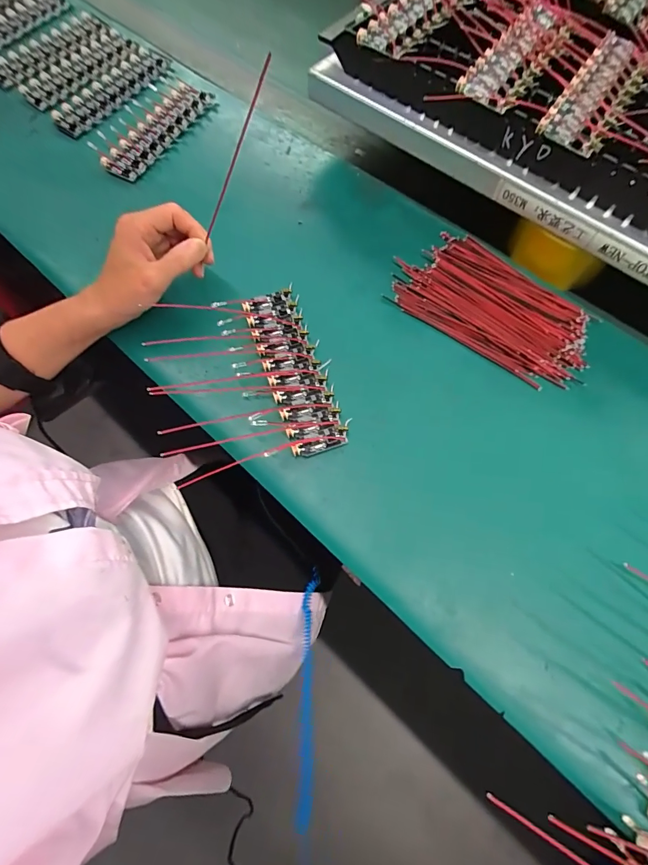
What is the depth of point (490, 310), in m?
0.341
